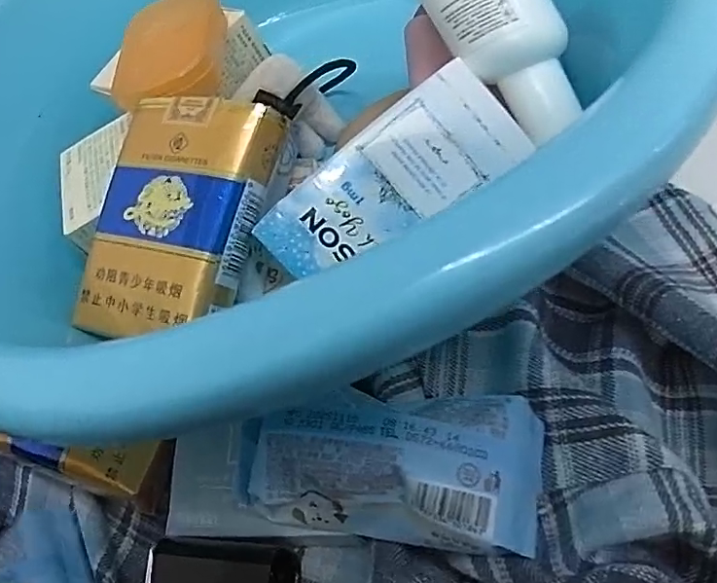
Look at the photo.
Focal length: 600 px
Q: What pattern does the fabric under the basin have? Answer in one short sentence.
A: The fabric has a plaid pattern.
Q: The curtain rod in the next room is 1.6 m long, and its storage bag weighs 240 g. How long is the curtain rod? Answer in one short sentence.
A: The curtain rod is 1.6 m long.
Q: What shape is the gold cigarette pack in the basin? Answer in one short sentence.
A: The cigarette pack is a rectangular box.
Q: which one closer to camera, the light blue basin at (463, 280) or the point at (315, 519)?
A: The light blue basin at (463, 280).
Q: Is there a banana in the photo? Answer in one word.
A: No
